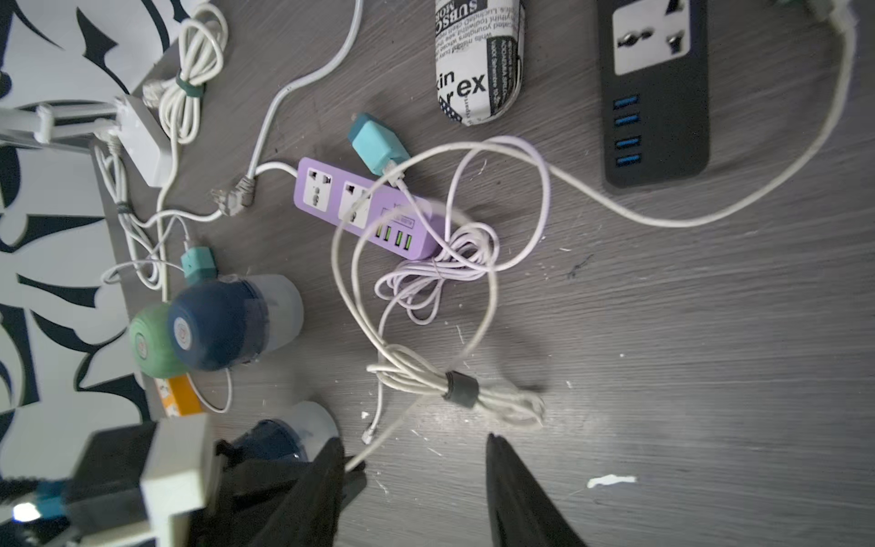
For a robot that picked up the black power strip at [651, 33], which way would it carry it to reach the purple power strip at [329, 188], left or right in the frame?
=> left
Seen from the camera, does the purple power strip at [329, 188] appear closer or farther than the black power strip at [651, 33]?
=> farther
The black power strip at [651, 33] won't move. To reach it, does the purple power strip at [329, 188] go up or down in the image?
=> up
